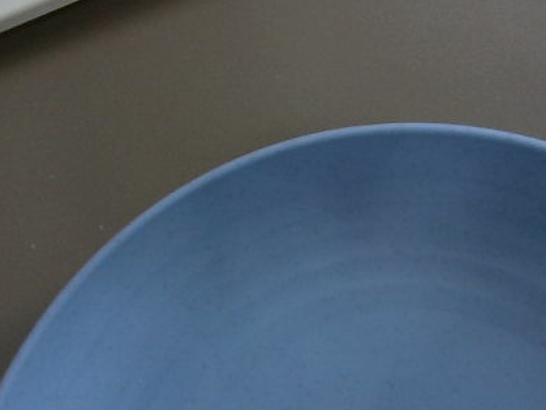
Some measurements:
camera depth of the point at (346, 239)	17.6 cm.
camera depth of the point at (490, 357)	16.8 cm.
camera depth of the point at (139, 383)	17.8 cm.
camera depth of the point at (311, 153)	16.5 cm.
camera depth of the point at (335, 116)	19.4 cm.
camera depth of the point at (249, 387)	17.9 cm.
